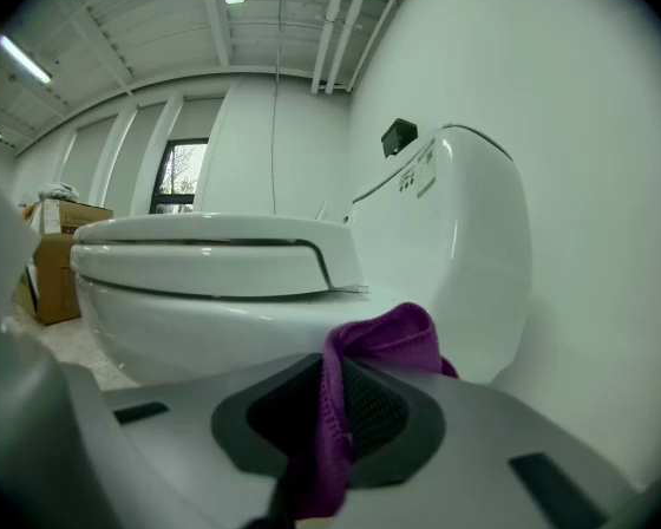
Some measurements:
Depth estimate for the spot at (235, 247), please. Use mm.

120 millimetres

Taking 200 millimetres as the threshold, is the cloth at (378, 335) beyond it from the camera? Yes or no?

no

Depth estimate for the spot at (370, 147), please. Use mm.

1204 millimetres

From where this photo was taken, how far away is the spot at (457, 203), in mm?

146 millimetres

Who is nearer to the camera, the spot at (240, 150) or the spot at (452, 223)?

the spot at (452, 223)

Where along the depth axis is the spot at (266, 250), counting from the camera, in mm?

129 millimetres

